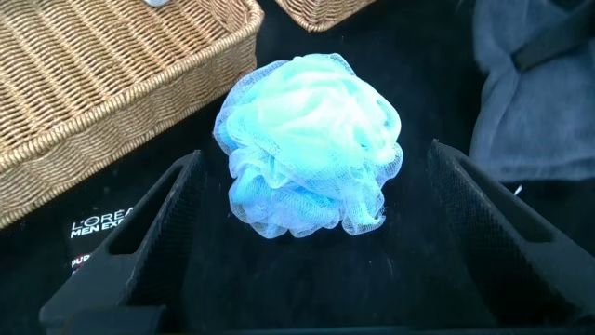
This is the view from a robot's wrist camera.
Of the point at (138, 294) and the point at (425, 310), nearest the camera position is the point at (138, 294).
The photo places the point at (28, 256) at a depth of 225 mm.
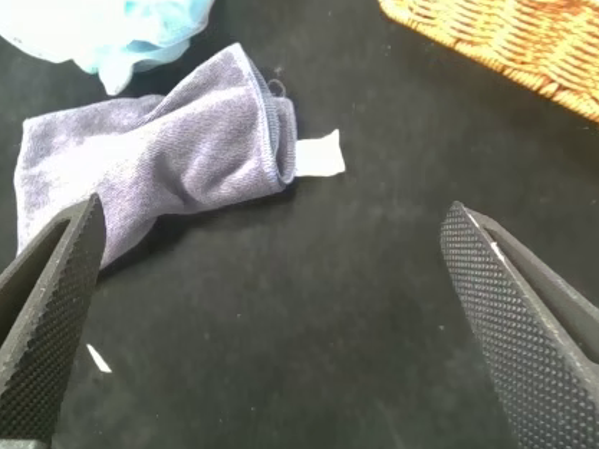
The photo places the point at (444, 122) at a depth of 276 mm.
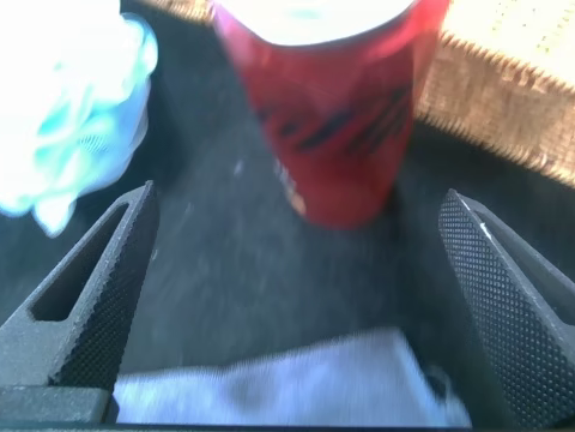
The photo places the point at (572, 378) at a depth of 72 mm.
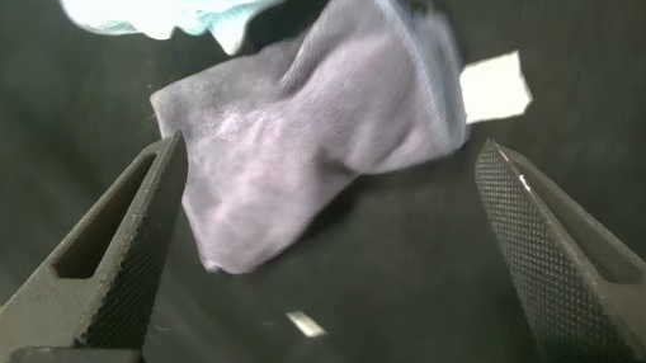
The photo places the point at (376, 326) at a depth of 234 mm.
